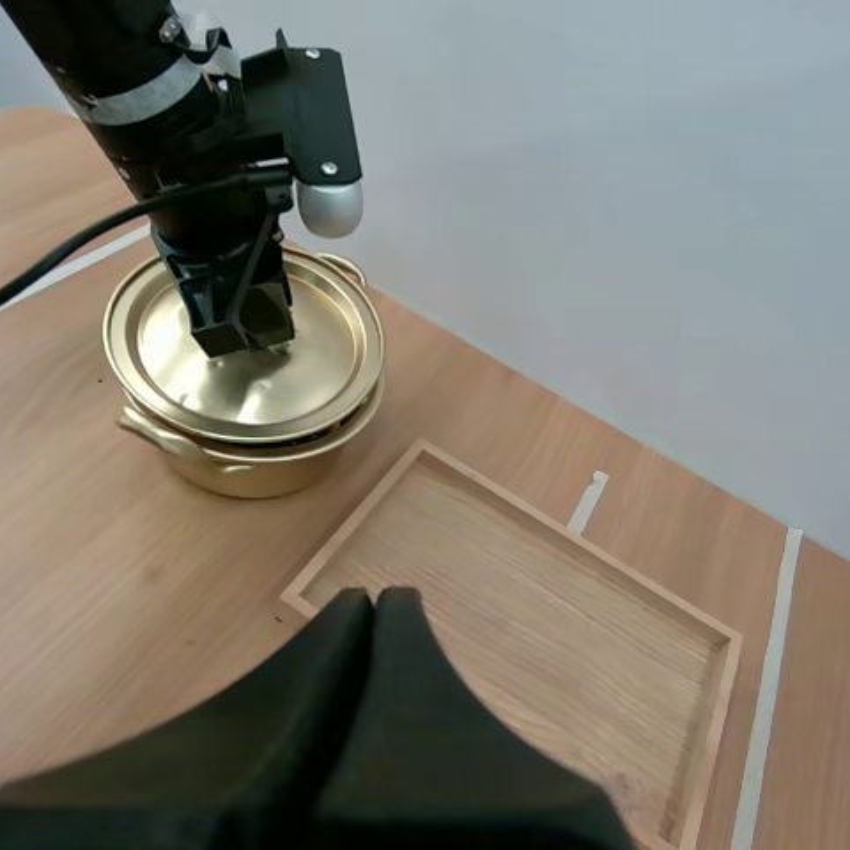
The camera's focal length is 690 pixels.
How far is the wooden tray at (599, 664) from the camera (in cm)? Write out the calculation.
Real size ≈ 25.8 cm
Opposite edges: (354, 513), (714, 755)
Size in the image = √((714 − 354)² + (755 − 513)²) = 434 px
Distance = focal length × real size ÷ size in the image = 690 × 25.8 ÷ 434 = 41.0 cm
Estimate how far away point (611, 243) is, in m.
0.497
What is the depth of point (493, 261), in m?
0.552
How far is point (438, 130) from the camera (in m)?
0.506
